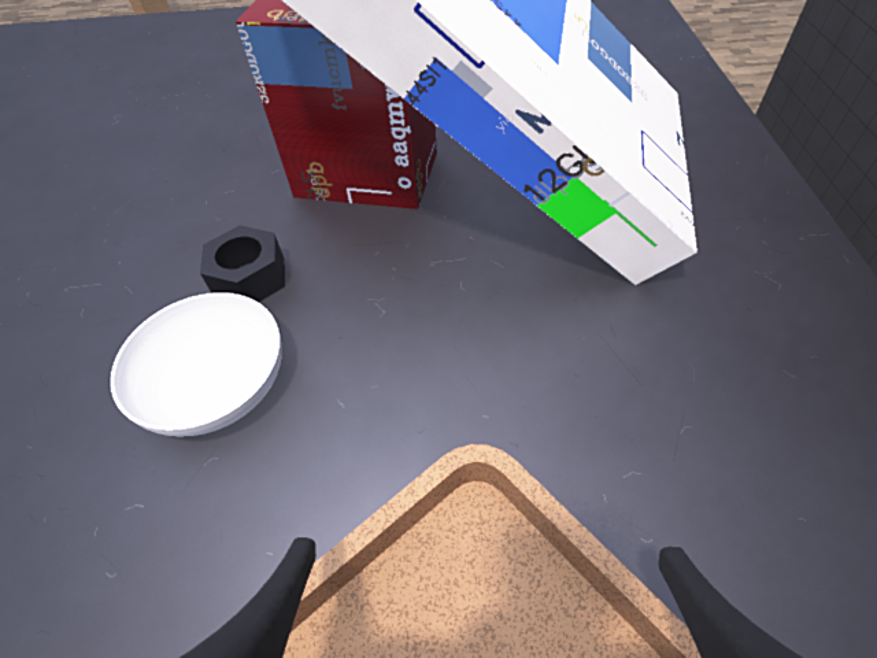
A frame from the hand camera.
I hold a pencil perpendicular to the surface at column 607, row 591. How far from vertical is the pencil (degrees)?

89

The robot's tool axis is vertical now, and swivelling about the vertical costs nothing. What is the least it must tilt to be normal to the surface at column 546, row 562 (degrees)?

0

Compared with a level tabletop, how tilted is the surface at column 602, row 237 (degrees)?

90

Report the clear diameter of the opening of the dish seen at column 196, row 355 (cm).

7.3

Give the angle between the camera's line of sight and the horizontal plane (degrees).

52

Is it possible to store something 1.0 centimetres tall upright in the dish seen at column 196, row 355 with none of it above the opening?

Yes.

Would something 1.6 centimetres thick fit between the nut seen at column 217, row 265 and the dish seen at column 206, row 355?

No.

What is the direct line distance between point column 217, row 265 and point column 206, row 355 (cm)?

4.8

